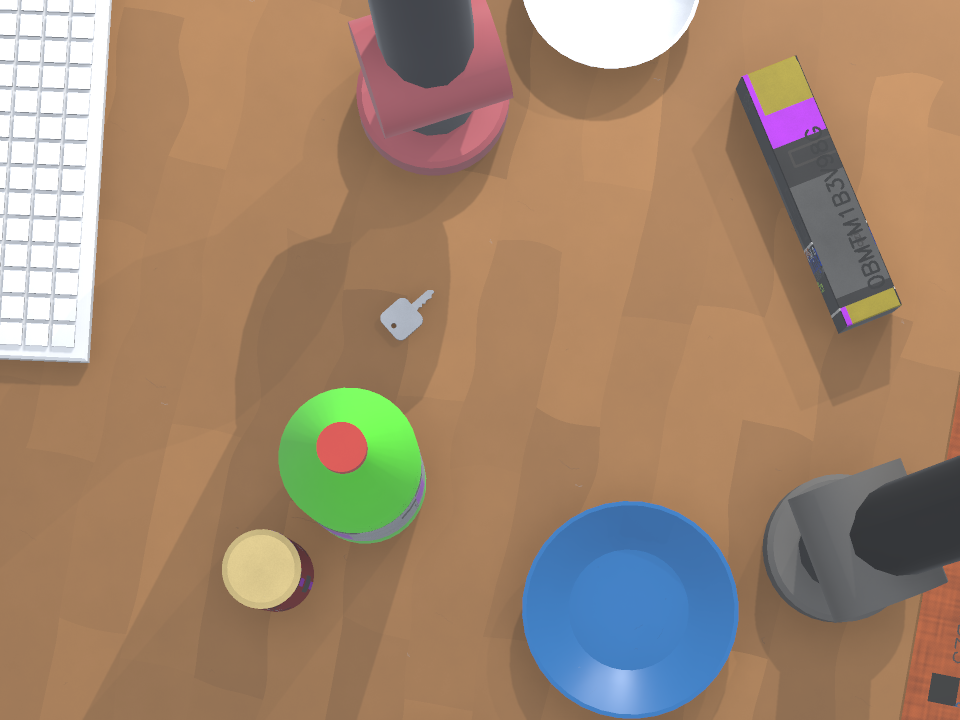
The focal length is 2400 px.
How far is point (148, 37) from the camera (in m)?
1.778
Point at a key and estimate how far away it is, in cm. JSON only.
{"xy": [404, 316], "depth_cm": 175.0}
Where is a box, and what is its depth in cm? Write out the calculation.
Pixel: (817, 194)
Endpoints: (764, 68), (870, 320)
Apparent size = √((870 − 764)² + (320 − 68)²) = 273 px
Actual size ≈ 19.8 cm
Depth = focal length × actual size / apparent size = 2400 × 19.8 / 273 = 174.1 cm
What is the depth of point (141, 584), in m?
1.730
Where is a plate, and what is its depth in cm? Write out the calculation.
Pixel: (630, 609)
Endpoints: (528, 644), (732, 576)
Apparent size = √((732 − 528)² + (644 − 576)²) = 215 px
Actual size ≈ 15.3 cm
Depth = focal length × actual size / apparent size = 2400 × 15.3 / 215 = 170.8 cm
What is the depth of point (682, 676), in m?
1.709
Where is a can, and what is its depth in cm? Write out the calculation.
Pixel: (267, 571)
Endpoints: (250, 606), (285, 537)
Apparent size = √((285 − 250)² + (606 − 537)²) = 77 px
Actual size ≈ 5.1 cm
Depth = focal length × actual size / apparent size = 2400 × 5.1 / 77 = 159.0 cm
